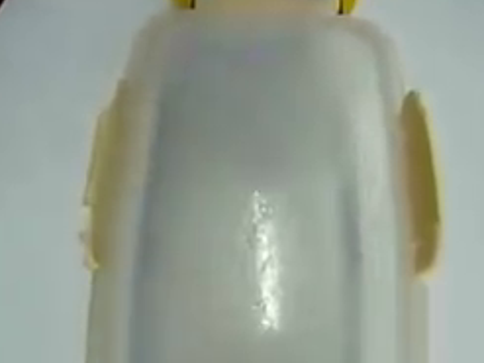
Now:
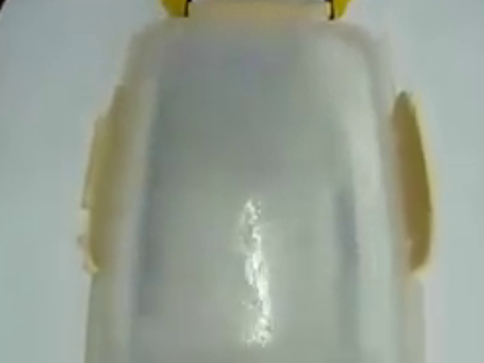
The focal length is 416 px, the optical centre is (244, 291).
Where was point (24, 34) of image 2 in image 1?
[4, 70]
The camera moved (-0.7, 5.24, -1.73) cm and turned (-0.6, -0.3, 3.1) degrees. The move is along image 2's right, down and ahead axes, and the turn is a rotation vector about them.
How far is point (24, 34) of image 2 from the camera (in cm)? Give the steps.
Match in image 1: (4, 70)
Lens distortion: too large to triangulate
Estimated depth ≈ 25.4 cm
